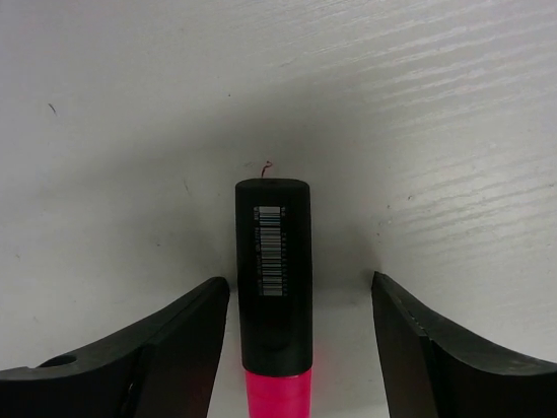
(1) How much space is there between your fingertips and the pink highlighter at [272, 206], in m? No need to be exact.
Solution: It's 0.04 m.
